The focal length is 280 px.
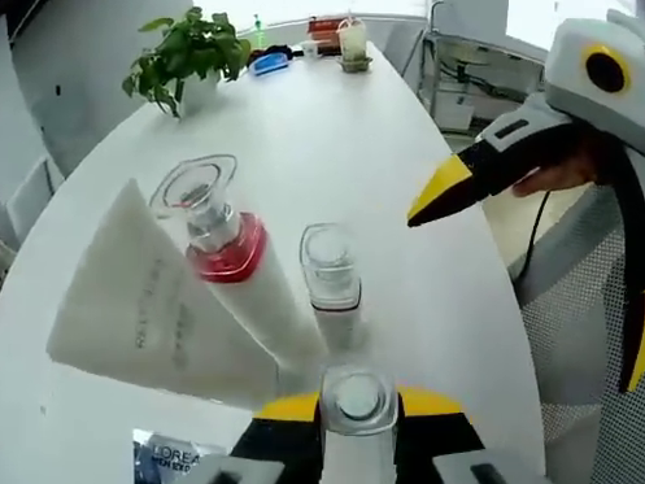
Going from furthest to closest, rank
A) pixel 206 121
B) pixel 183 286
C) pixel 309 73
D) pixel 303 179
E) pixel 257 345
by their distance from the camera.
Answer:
1. pixel 309 73
2. pixel 206 121
3. pixel 303 179
4. pixel 257 345
5. pixel 183 286

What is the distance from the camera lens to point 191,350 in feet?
0.294

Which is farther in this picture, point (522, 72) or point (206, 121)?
point (522, 72)

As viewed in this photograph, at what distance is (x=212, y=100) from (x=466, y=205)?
840 mm

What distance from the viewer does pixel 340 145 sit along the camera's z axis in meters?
0.426

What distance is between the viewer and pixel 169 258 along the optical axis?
0.292ft

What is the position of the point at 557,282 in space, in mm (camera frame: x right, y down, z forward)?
(233, 34, 196)

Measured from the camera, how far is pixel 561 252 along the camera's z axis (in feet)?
0.615

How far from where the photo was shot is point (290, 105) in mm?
582

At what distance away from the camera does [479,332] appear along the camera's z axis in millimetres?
207

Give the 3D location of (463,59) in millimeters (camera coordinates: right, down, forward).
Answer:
(985, -1368, 1466)

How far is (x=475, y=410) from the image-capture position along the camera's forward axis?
0.539 feet

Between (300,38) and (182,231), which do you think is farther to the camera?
(300,38)

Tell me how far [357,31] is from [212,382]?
883 millimetres

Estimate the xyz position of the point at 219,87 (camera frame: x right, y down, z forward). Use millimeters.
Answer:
(-383, -574, 845)

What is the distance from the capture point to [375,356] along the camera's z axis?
210 millimetres

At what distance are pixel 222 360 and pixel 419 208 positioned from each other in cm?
13.1

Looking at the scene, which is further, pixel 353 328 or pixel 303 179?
pixel 303 179

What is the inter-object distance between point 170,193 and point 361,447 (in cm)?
20.6

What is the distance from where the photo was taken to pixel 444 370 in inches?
7.57

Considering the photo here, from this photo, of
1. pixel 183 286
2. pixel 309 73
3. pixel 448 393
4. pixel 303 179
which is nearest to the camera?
pixel 183 286

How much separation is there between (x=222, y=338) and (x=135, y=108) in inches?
112.72

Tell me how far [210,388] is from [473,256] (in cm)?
27.0
